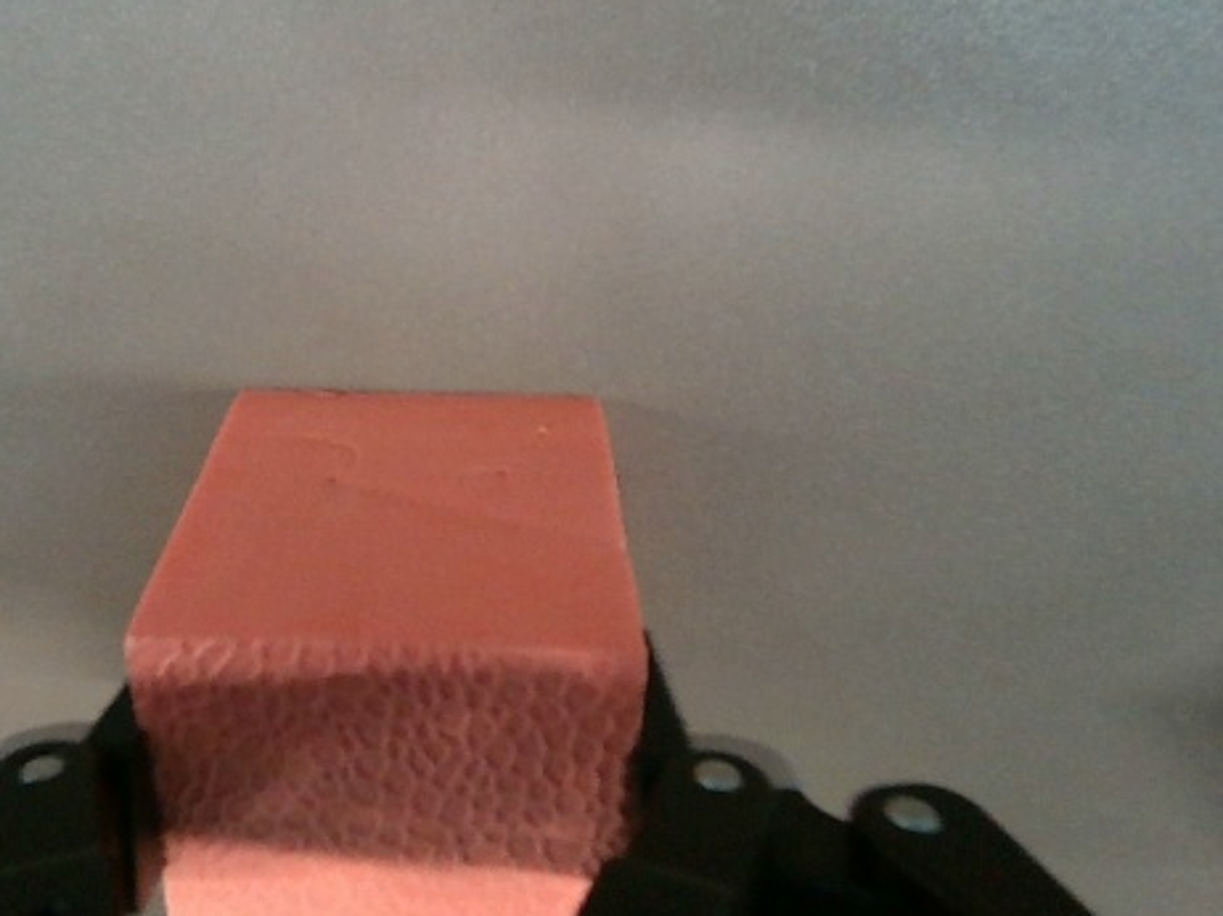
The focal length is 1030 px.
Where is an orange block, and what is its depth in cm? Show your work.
Location: (390, 636)
Endpoints: (128, 665), (644, 665)
Span in pixels = 644 - 128 = 516 px
Physical span ~ 6.0 cm
Depth = focal length * physical span / span in pixels = 1030 * 6.0 / 516 = 12.0 cm
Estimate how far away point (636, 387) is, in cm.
16.8
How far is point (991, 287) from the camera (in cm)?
16.0
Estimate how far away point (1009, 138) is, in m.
0.15
